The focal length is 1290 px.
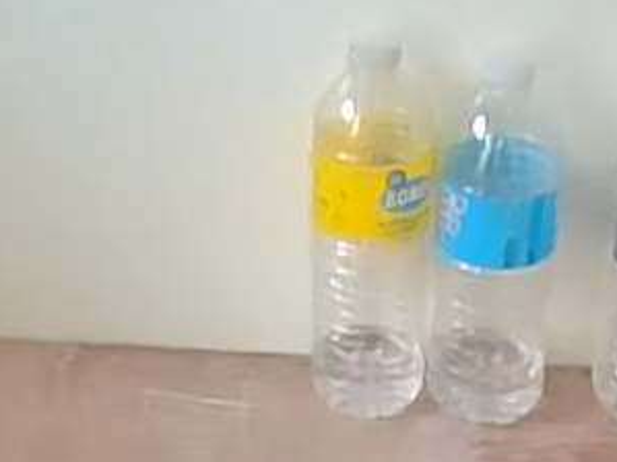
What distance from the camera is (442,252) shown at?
2.700 ft

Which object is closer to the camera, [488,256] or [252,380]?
[488,256]

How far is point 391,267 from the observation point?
890mm

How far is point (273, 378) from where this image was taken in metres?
0.892

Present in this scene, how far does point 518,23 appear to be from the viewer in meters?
0.822

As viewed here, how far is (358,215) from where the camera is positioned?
787 millimetres

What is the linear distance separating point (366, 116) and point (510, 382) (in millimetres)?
221

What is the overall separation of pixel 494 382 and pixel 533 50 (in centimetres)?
22.3

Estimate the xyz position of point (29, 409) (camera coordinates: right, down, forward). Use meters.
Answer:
(-0.189, 0.121, 0.864)

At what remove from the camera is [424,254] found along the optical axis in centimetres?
88.0

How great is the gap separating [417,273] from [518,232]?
123 millimetres

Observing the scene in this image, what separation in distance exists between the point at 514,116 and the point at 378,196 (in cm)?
9.4

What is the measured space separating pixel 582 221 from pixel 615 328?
7.7 centimetres

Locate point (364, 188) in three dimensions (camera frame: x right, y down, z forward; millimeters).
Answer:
(33, -25, 781)

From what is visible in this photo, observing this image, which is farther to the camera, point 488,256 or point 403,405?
point 403,405

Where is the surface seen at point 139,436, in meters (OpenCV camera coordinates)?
(-0.112, 0.135, 0.844)

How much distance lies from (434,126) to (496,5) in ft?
0.293

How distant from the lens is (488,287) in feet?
2.780

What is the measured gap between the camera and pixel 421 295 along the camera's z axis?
0.889m

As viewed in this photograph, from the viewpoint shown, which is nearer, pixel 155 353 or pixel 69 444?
pixel 69 444

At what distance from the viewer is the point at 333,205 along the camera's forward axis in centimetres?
79.4
